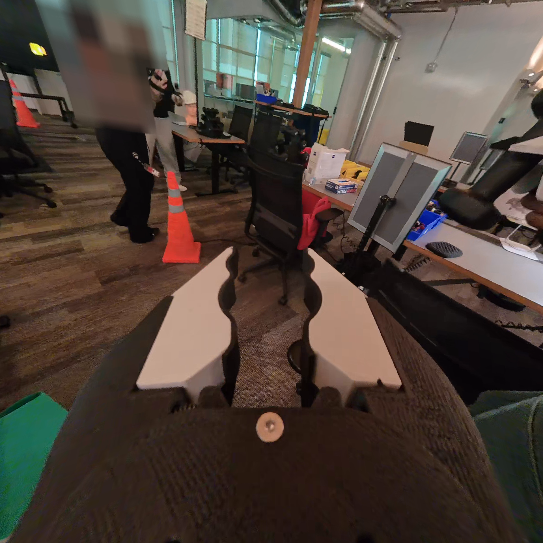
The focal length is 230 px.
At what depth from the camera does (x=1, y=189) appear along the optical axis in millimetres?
2197

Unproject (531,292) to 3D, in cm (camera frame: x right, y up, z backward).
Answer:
(117.0, -9.3, -102.4)

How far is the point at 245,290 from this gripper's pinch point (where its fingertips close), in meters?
1.67

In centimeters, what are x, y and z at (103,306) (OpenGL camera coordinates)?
(-108.7, -22.6, -147.7)

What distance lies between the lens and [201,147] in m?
3.76

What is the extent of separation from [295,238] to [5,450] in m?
1.44

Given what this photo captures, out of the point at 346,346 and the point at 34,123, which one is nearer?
the point at 346,346

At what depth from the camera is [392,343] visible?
74mm

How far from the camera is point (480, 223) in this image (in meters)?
0.27

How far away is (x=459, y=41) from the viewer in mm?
4052

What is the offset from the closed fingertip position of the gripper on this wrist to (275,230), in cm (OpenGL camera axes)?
(2.8, 26.9, -140.8)

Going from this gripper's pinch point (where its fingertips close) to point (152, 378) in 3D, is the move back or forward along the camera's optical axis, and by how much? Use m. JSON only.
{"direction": "back", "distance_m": 0.089}

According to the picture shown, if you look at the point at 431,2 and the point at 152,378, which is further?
the point at 431,2

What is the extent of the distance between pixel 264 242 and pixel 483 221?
1474 millimetres

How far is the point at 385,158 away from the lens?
79.2cm

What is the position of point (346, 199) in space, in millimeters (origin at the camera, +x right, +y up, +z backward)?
(500, 477, -1510)

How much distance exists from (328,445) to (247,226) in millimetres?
1708

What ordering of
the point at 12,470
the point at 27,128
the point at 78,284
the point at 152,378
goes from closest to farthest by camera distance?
1. the point at 152,378
2. the point at 12,470
3. the point at 78,284
4. the point at 27,128

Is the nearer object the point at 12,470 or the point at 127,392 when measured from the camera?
the point at 127,392

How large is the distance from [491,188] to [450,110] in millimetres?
6048

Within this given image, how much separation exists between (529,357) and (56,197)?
3580 millimetres

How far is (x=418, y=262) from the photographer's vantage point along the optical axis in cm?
190.0

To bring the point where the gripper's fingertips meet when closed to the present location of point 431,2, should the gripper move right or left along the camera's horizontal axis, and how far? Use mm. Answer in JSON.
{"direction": "right", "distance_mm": 2667}

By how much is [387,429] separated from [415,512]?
0.01 meters

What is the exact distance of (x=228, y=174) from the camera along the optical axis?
3.93 m

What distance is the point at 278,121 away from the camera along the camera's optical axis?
10.207ft

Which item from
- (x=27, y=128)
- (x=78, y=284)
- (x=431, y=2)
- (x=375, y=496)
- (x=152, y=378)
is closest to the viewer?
(x=375, y=496)
